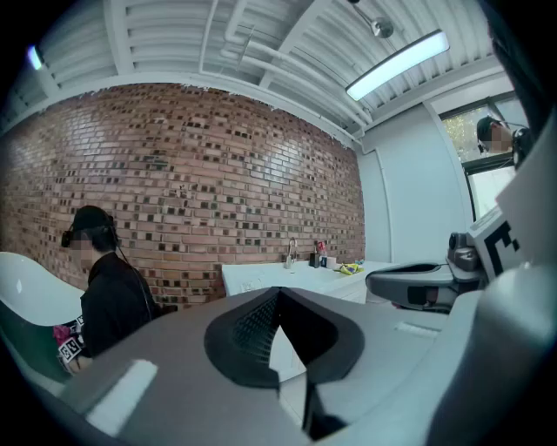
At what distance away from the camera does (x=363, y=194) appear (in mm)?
1805

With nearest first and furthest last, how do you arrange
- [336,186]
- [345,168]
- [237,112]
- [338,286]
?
[338,286] < [237,112] < [336,186] < [345,168]

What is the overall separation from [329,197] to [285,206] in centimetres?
60.4

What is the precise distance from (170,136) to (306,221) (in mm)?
1393

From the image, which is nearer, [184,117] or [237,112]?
[184,117]

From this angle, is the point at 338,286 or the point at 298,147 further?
the point at 298,147

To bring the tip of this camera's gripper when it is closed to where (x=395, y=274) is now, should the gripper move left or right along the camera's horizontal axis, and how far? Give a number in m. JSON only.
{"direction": "right", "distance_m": 0.126}

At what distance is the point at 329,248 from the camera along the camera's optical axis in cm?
134.4

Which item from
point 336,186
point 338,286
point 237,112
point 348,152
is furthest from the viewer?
point 348,152

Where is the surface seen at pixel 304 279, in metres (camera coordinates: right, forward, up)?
(0.189, 0.888, -0.407)

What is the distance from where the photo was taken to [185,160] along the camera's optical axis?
0.800 m

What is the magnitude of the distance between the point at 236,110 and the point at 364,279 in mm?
1847

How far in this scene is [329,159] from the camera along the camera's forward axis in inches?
59.77

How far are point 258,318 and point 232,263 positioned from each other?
2.995 feet

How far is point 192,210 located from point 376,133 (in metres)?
2.644

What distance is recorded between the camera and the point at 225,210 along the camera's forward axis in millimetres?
910

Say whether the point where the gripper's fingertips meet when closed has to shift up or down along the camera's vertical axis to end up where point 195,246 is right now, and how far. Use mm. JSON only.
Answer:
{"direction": "down", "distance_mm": 112}

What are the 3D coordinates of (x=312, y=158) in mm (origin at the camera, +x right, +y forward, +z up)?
(387, 1373, 732)

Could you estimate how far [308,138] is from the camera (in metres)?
1.394

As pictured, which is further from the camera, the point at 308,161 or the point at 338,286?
the point at 308,161

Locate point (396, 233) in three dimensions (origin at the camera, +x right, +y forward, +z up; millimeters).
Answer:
(1522, 1345, -146)

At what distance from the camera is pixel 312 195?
1.301 meters

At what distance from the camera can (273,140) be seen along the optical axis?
1163 millimetres

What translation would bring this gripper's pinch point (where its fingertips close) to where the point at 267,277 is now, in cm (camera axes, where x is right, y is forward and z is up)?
(-7.7, 73.1, -31.6)

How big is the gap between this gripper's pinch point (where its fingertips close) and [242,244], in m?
0.881

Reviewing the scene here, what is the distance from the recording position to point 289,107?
1.334 metres

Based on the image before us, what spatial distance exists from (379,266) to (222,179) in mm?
1615
